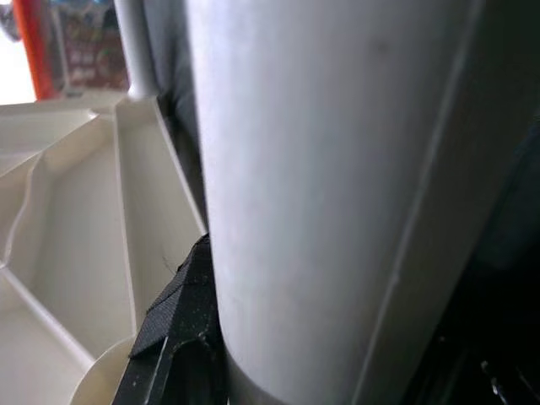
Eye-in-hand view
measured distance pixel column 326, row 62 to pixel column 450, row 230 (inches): 1.4
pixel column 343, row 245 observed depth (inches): 2.1
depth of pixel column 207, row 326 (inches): 2.4
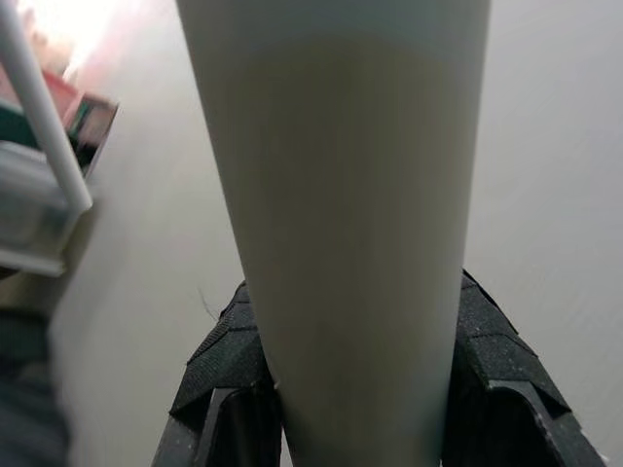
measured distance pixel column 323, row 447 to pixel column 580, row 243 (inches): 7.5
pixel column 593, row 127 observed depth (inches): 8.1
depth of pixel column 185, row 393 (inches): 2.4
